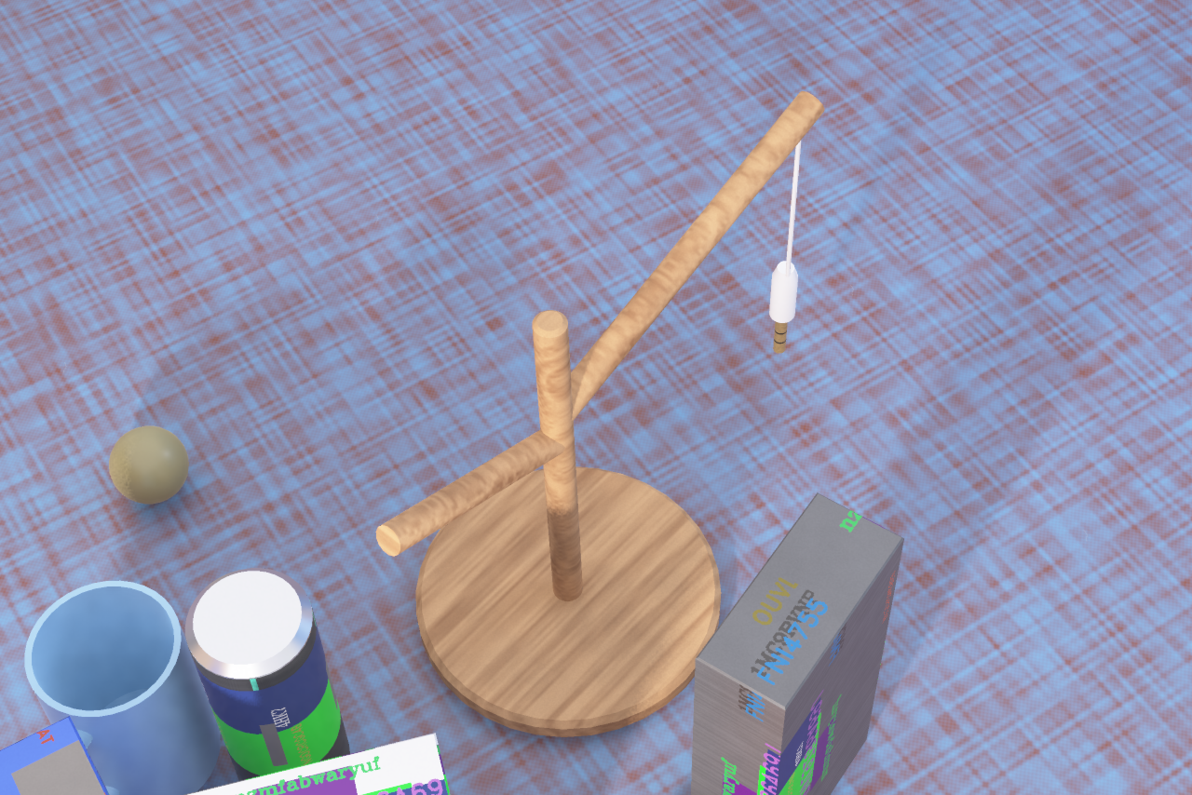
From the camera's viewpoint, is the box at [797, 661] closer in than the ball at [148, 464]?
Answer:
yes
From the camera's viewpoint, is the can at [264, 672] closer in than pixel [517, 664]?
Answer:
yes
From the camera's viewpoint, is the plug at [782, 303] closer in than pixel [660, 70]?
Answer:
yes
